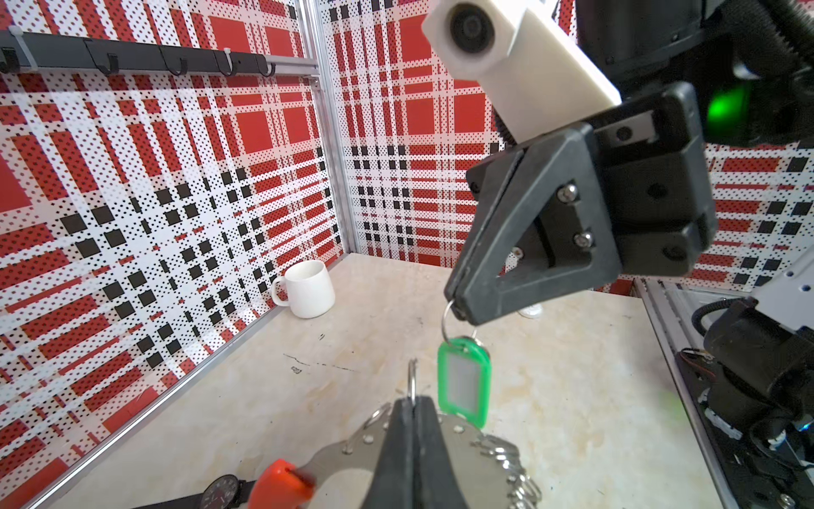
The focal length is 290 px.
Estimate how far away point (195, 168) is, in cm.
50.1
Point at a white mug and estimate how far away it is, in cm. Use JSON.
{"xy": [309, 289], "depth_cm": 57.3}
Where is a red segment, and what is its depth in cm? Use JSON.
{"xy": [148, 396], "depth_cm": 48.1}
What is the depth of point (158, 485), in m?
0.353
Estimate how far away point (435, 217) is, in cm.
76.5
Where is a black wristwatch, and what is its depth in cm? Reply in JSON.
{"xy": [227, 492], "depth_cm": 33.2}
